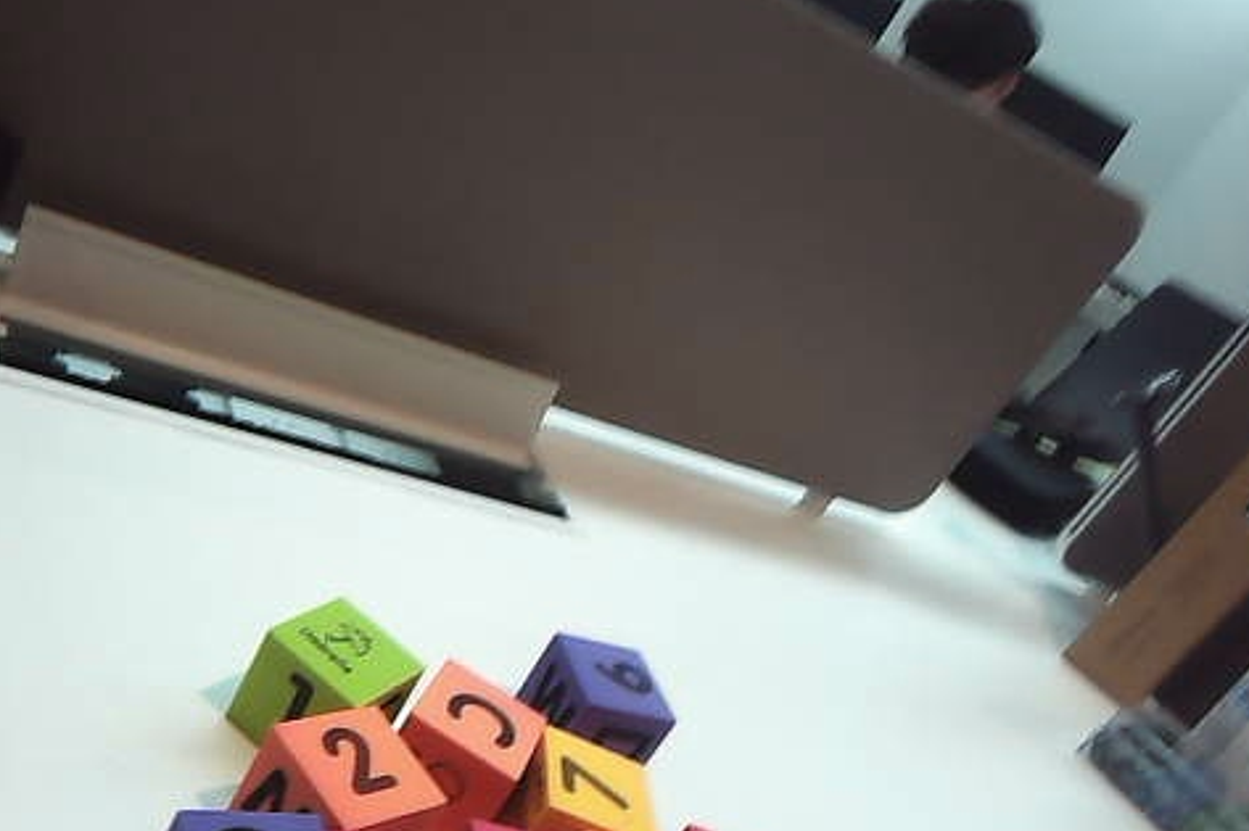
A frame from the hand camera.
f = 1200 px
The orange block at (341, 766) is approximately 6.2cm in width.
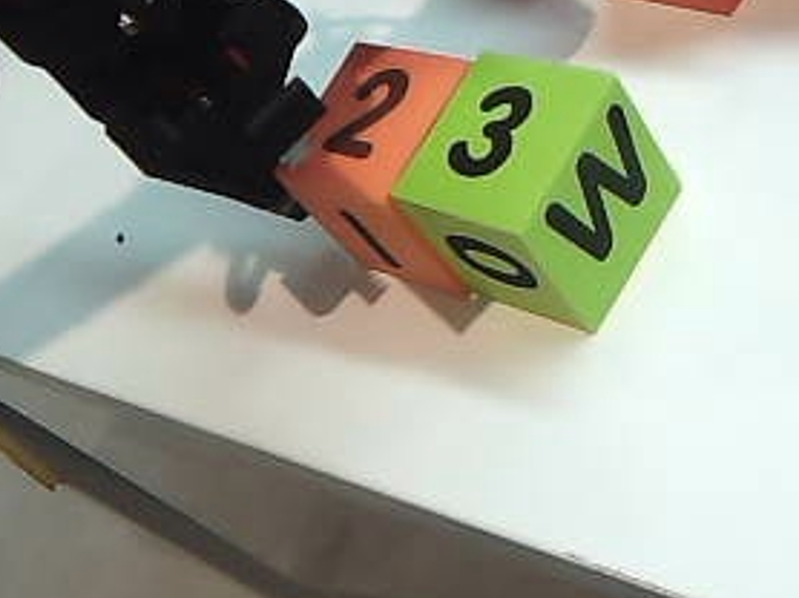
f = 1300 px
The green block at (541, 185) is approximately 6.8cm in width.
